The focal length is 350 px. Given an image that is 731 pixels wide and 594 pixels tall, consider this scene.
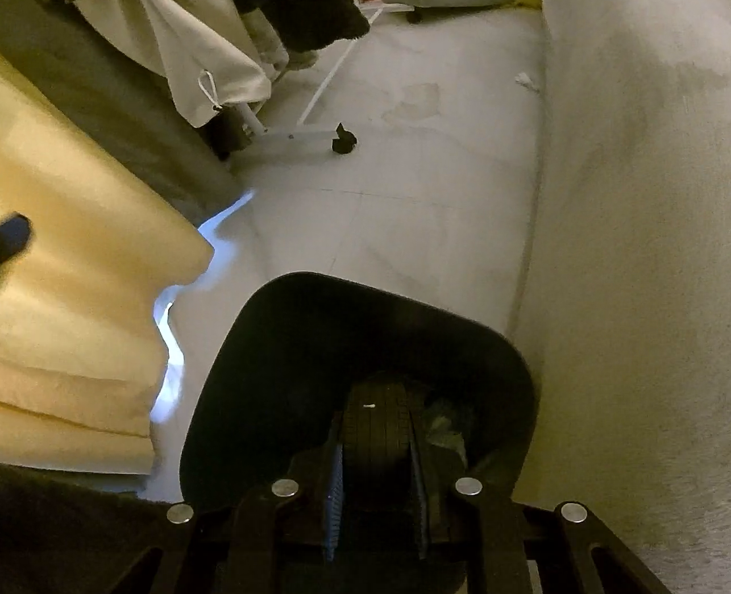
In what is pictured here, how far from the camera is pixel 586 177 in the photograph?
186 mm

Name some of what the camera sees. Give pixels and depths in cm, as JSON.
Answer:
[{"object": "black ribbed roll", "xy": [378, 419], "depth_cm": 10.5}]

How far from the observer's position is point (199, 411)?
0.233 meters

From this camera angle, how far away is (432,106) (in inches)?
26.31

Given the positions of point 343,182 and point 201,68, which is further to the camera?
point 343,182

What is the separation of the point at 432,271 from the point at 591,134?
357mm

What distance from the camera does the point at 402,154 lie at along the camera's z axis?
0.633m

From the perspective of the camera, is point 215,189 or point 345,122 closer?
point 215,189

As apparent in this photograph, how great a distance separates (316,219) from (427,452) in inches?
22.88

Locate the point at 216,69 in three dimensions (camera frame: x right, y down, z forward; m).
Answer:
(-0.183, -0.285, 0.334)

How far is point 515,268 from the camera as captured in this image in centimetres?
49.3

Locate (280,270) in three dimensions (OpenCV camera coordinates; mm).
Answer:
(-152, -48, 613)

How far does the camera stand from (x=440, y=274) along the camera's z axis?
52.4cm

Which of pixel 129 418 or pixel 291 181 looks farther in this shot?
pixel 291 181

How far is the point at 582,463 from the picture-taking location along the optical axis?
0.331ft

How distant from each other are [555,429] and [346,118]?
75.7 centimetres

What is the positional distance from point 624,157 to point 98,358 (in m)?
0.640

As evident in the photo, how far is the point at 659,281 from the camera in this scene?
3.48 inches
